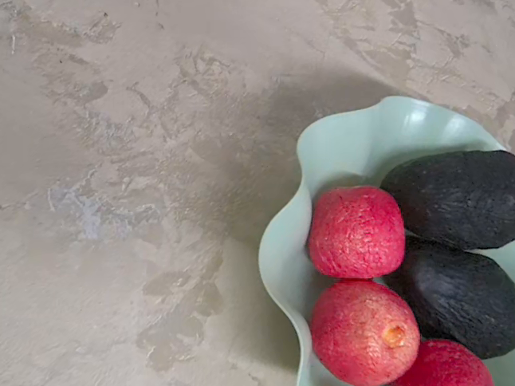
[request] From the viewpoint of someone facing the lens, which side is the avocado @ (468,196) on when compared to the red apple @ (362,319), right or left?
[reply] left
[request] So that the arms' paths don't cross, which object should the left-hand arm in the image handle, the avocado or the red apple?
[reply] the red apple
